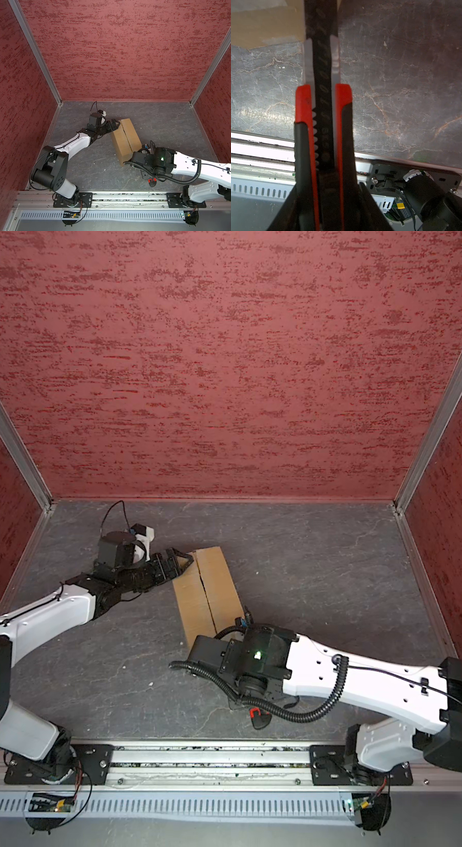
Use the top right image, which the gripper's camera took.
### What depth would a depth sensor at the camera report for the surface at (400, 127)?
~285 mm.

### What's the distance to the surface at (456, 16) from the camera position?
~248 mm.

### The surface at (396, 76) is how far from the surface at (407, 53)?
~38 mm.

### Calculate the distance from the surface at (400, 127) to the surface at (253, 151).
~282 mm.

